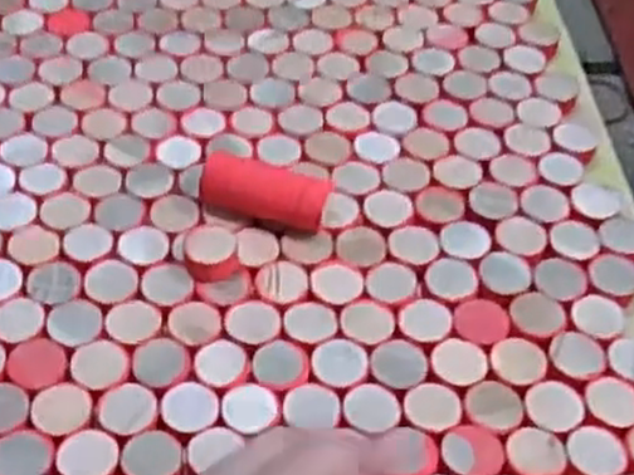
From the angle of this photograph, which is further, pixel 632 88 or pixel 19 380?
pixel 632 88

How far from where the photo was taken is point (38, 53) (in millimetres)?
490

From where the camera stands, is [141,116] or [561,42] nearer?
[141,116]

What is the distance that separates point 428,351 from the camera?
1.254 feet

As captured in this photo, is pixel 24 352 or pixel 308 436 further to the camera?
pixel 24 352

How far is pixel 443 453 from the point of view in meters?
0.35

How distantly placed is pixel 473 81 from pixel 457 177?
2.77 inches

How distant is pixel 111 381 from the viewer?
36.4 centimetres

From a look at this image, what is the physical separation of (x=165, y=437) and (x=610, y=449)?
6.36 inches

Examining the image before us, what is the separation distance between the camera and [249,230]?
41.8cm

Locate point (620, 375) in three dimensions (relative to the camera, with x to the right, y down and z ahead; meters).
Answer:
(0.116, 0.053, 0.380)

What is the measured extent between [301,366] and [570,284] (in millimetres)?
119

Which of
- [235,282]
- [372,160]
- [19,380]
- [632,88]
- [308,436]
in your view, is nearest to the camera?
[308,436]

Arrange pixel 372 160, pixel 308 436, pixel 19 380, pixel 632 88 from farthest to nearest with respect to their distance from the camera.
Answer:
pixel 632 88, pixel 372 160, pixel 19 380, pixel 308 436

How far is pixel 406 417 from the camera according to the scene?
0.36 meters

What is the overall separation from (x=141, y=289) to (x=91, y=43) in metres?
0.16

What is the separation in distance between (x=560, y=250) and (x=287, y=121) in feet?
0.46

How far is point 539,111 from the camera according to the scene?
48.2 cm

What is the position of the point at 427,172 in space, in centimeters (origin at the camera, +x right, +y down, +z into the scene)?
(5.0, -2.9, 45.0)

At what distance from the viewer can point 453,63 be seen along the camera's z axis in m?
0.50

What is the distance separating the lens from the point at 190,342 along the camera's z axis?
1.240ft

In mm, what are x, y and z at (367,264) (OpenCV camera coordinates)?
(21, 11, 410)

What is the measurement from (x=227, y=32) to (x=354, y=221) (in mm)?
145
